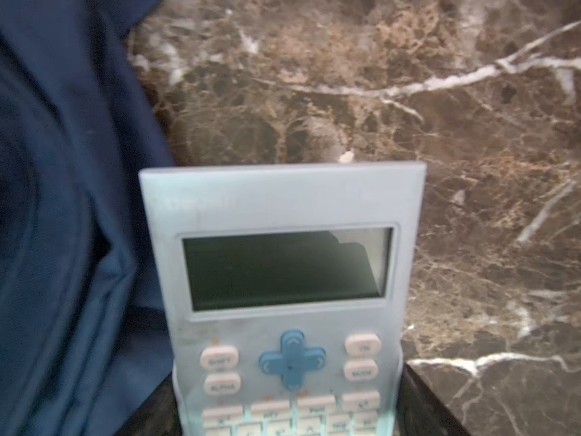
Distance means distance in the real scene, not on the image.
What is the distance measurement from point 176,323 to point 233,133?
99 millimetres

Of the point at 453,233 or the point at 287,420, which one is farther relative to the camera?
the point at 453,233

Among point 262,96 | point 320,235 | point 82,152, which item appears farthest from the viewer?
point 262,96

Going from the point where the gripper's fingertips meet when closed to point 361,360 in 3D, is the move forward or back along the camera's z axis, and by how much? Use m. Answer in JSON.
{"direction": "back", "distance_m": 0.019}

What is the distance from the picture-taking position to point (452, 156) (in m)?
0.140

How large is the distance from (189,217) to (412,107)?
0.430 feet

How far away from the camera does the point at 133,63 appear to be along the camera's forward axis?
13.1 cm

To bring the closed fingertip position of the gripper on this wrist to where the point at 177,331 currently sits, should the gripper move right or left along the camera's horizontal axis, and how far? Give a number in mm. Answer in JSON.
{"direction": "left", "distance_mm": 32}

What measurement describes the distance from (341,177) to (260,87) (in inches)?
3.76

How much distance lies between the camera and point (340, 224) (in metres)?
0.066

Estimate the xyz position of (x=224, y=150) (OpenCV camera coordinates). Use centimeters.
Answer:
(-3.8, -3.6, 13.8)

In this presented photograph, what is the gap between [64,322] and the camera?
101 mm

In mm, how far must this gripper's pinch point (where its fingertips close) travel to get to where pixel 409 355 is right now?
107

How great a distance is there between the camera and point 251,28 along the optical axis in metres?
0.129

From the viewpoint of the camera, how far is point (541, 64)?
0.133 metres

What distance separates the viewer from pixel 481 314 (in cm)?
15.6

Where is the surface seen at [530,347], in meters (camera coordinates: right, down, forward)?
(0.154, 0.078, 0.160)

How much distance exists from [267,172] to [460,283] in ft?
0.496

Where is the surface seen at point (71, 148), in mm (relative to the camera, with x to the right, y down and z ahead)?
(-88, -26, 96)

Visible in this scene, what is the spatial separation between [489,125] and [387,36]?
7.2 cm

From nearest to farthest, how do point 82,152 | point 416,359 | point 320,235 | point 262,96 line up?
point 320,235 < point 82,152 < point 262,96 < point 416,359

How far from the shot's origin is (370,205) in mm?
65

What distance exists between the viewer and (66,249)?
0.102 meters

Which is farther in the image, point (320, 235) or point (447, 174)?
point (447, 174)

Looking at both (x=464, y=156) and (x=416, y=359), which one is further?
(x=416, y=359)

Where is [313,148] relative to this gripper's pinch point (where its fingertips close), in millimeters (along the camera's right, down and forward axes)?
(14, -88, 44)

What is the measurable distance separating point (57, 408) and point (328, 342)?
122 mm
